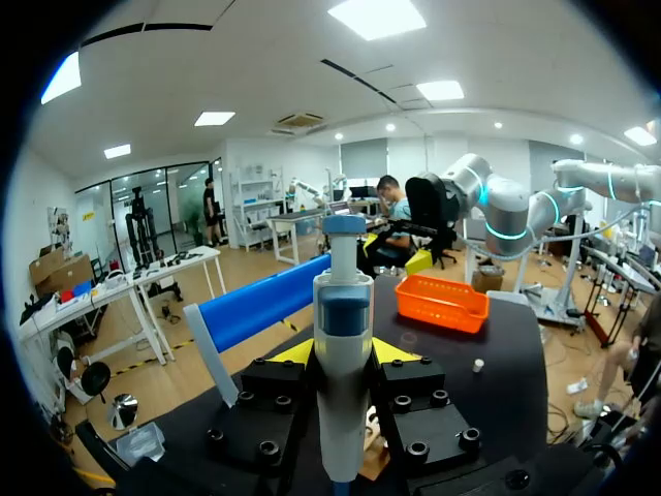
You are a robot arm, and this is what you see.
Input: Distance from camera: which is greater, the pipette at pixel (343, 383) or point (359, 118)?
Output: point (359, 118)
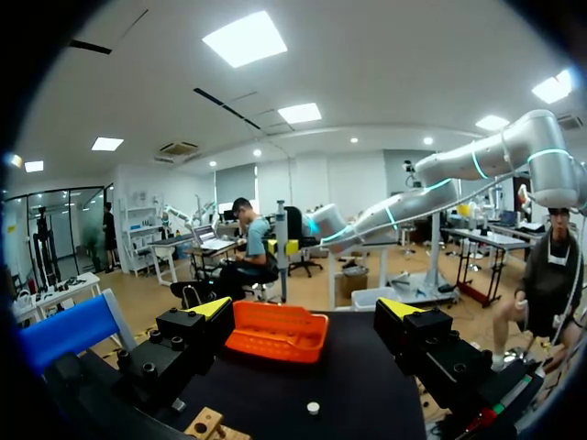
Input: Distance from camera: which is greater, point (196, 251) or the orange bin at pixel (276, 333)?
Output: point (196, 251)
